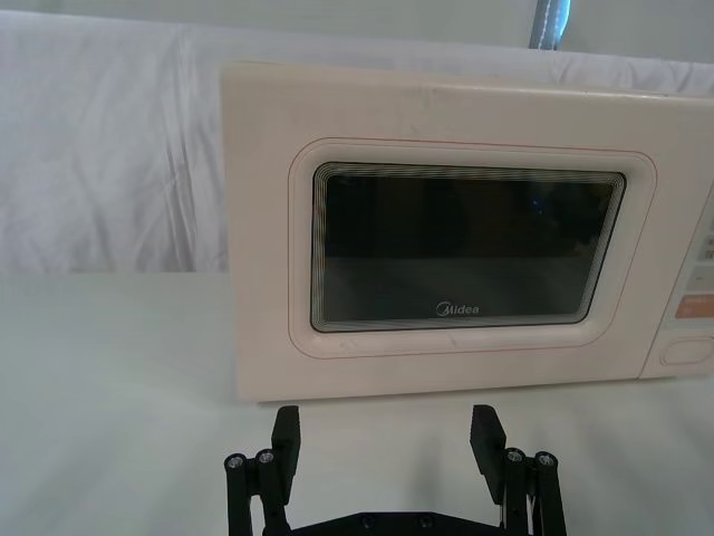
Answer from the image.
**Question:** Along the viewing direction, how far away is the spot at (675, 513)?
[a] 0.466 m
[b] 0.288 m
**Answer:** b

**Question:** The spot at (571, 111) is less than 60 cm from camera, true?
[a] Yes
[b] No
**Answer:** a

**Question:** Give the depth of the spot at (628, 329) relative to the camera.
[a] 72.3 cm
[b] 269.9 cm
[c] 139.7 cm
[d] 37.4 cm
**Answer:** d

